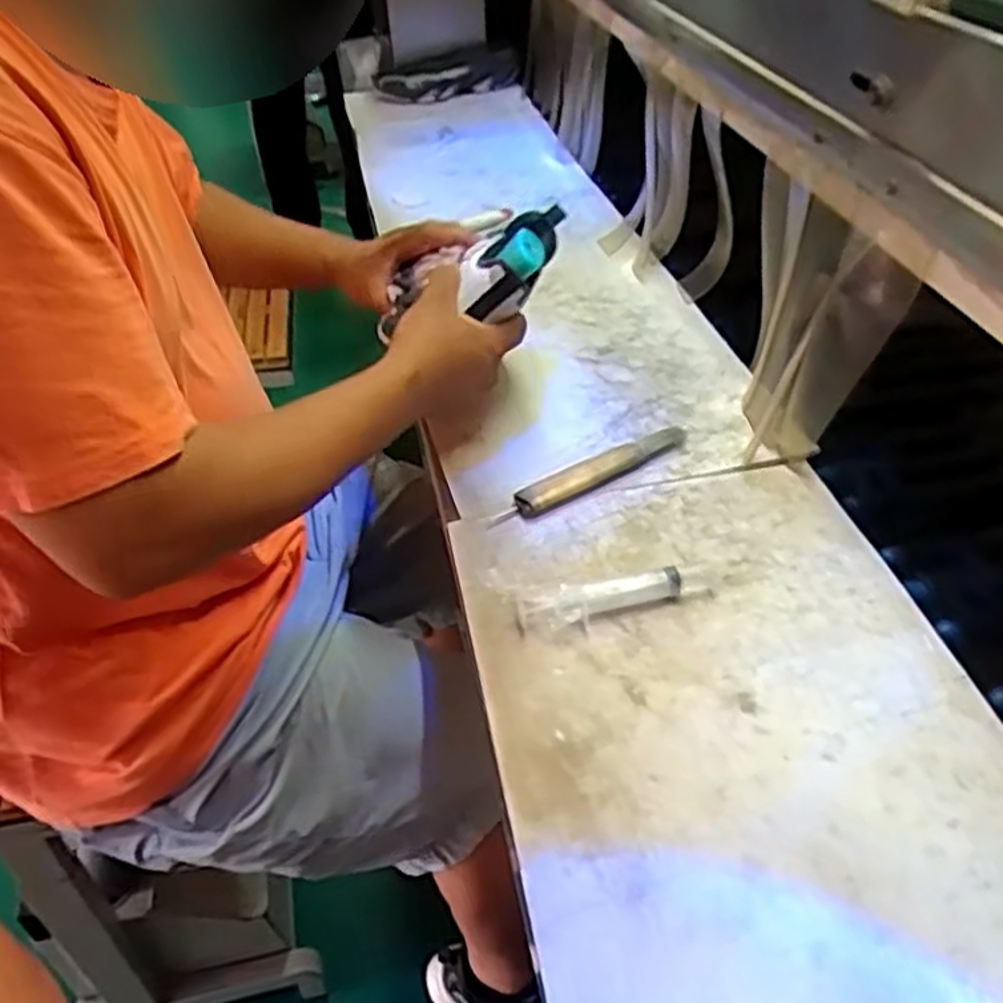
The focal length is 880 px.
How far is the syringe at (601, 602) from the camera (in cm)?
59.4
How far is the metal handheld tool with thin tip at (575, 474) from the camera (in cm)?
70.7
